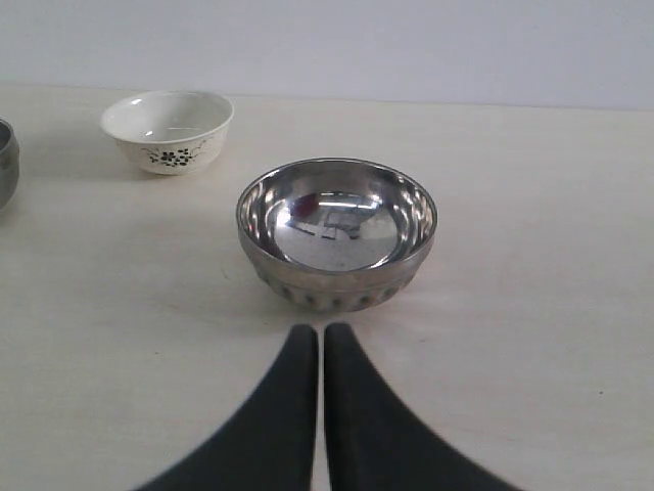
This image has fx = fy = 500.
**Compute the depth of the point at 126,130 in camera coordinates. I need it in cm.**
The point at 126,130 sits about 52.1 centimeters away.

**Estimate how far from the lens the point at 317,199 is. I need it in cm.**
Its depth is about 39.4 centimeters.

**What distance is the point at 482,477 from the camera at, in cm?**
6.2 centimeters or so.

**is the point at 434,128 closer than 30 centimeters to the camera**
No.

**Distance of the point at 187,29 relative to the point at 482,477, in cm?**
Just about 66.3 centimeters.

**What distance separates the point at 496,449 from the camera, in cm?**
About 27.9 centimeters from the camera.

